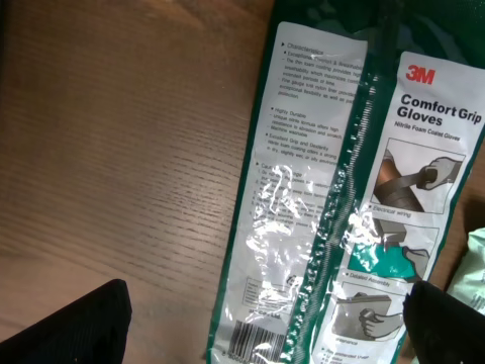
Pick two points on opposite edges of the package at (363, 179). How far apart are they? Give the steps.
Physical size: about 12.9 cm
Endpoints: (245, 156), (456, 197)
Size in the image = sqrt((456 - 245)^2 + (197 - 156)^2) = 215 px
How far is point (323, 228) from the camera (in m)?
0.201
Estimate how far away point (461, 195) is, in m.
0.209
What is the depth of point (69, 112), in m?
0.205
